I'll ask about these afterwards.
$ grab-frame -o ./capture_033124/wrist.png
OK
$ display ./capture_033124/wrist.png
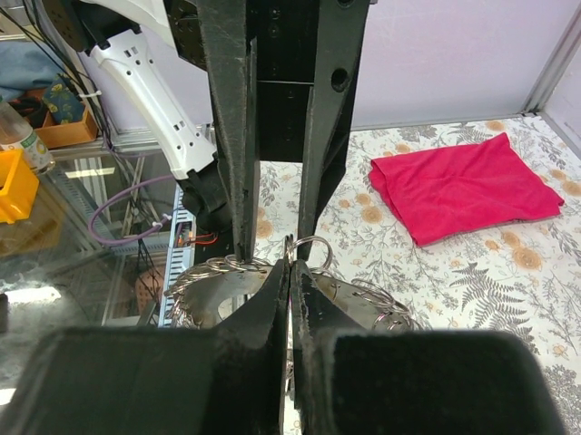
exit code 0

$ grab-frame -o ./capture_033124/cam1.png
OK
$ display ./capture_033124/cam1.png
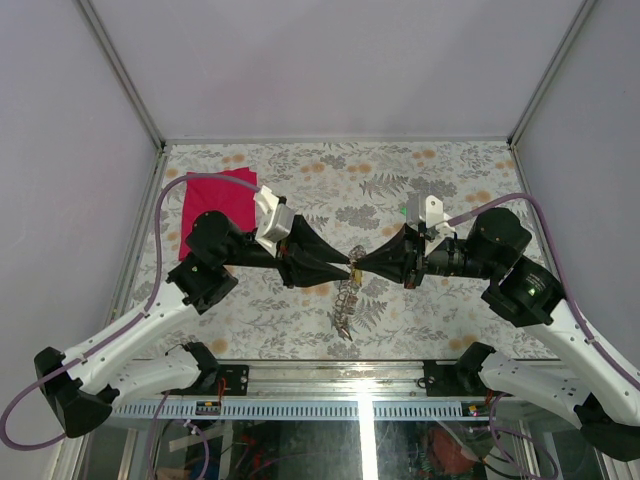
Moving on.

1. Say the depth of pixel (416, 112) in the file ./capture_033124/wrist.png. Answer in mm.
866
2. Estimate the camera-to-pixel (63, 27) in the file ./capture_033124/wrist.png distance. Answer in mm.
411
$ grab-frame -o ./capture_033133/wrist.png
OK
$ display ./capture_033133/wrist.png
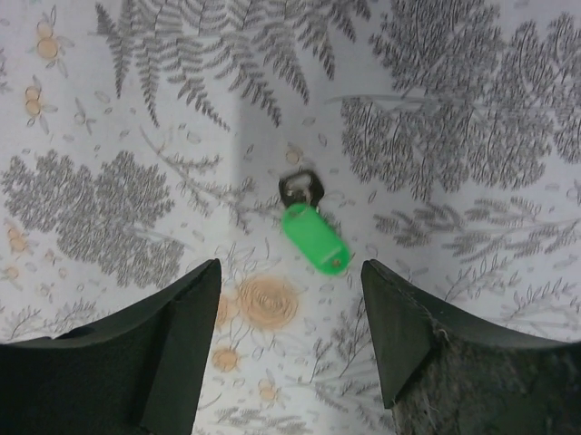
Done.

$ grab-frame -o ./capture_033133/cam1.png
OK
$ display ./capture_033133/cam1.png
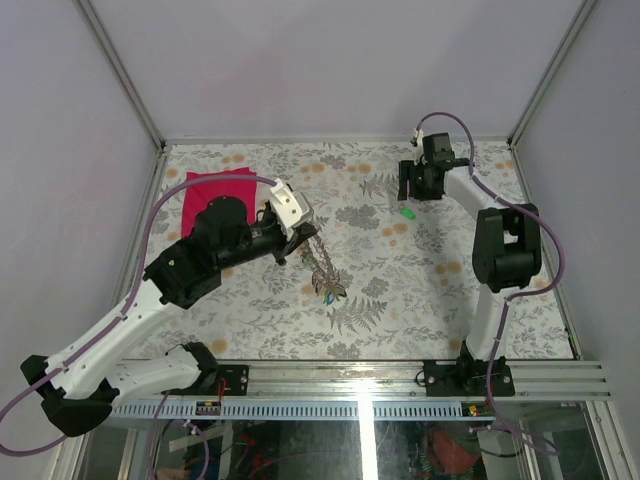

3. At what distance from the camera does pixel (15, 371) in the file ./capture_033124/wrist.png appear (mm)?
492
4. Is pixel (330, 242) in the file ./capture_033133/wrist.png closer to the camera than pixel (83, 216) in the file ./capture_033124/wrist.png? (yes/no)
Yes.
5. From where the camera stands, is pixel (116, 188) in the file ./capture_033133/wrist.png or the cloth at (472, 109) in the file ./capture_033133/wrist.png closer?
cloth at (472, 109) in the file ./capture_033133/wrist.png
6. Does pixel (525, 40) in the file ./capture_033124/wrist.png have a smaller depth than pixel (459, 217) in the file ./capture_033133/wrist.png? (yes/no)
No.
